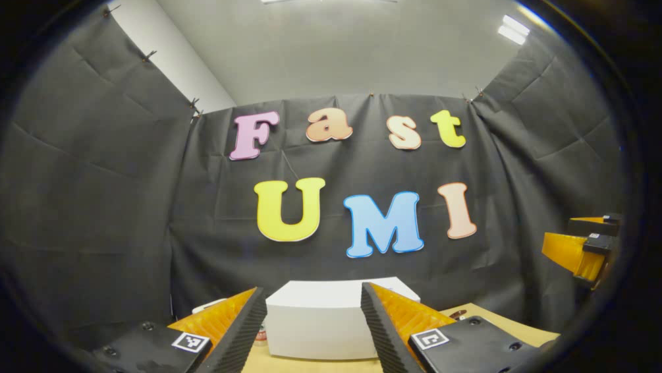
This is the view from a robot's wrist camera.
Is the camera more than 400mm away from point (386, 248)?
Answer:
yes
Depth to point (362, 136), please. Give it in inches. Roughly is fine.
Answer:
45in
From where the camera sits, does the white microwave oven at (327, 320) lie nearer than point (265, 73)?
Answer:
yes
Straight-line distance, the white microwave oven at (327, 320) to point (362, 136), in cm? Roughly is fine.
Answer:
100cm
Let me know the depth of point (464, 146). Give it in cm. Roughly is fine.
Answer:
110cm
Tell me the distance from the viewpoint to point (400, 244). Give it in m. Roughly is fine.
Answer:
0.89m
